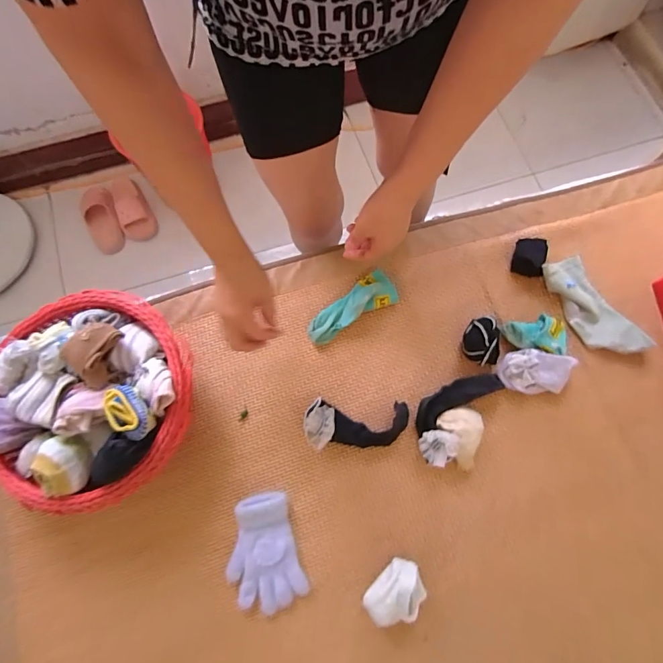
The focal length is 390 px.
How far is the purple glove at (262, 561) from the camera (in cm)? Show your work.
Edge pixels: (247, 497), (276, 613)
Actual size ≈ 16.6 cm
Apparent size = sqrt((276 - 247)^2 + (613 - 497)^2) = 120 px
Distance from the camera = focal length * actual size / apparent size = 390 * 16.6 / 120 = 54.0 cm
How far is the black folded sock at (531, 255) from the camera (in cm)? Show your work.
Edge pixels: (529, 237), (529, 278)
Actual size ≈ 6.9 cm
Apparent size = 278 - 237 = 41 px
Distance from the camera = focal length * actual size / apparent size = 390 * 6.9 / 41 = 65.6 cm
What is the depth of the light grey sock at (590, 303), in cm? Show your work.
Edge pixels: (548, 263), (628, 353)
Actual size ≈ 20.2 cm
Apparent size = sqrt((628 - 548)^2 + (353 - 263)^2) = 120 px
Distance from the camera = focal length * actual size / apparent size = 390 * 20.2 / 120 = 65.7 cm
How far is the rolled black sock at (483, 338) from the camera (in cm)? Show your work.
Edge pixels: (482, 316), (482, 366)
Actual size ≈ 7.9 cm
Apparent size = 366 - 316 = 50 px
Distance from the camera = focal length * actual size / apparent size = 390 * 7.9 / 50 = 61.6 cm
